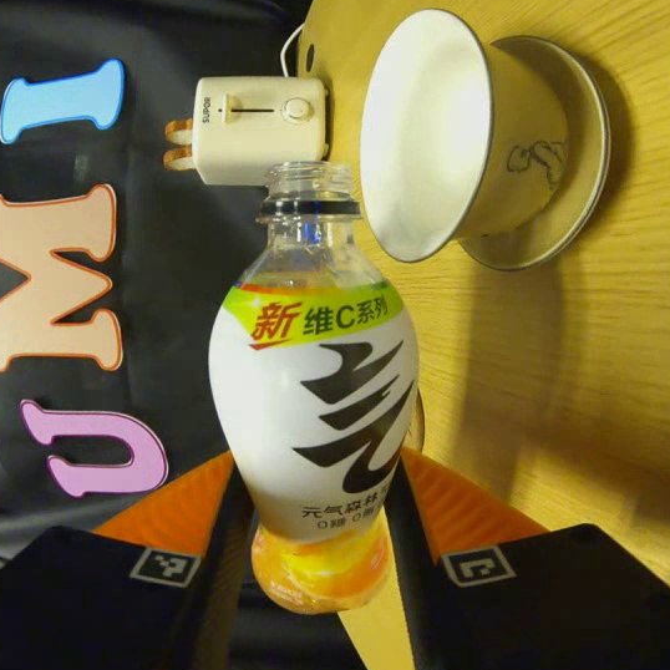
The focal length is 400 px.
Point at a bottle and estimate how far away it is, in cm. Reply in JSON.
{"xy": [313, 359], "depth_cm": 8.2}
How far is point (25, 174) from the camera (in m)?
0.611
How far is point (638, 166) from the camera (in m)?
0.081
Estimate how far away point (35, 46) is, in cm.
54.5
